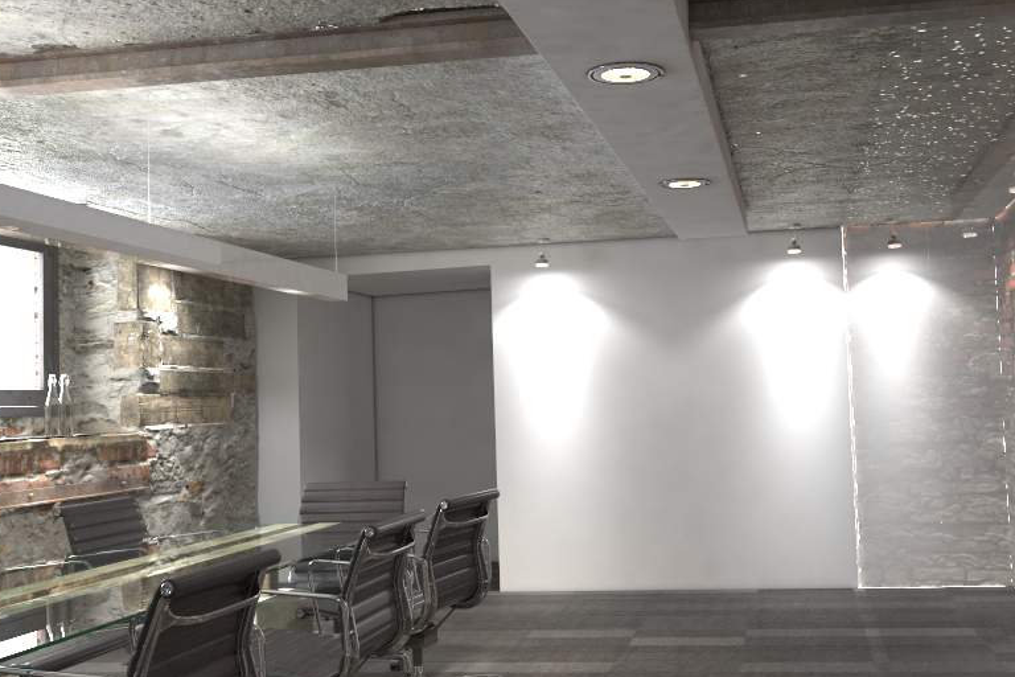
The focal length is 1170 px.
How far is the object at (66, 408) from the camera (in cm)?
569.6
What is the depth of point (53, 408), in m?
5.567
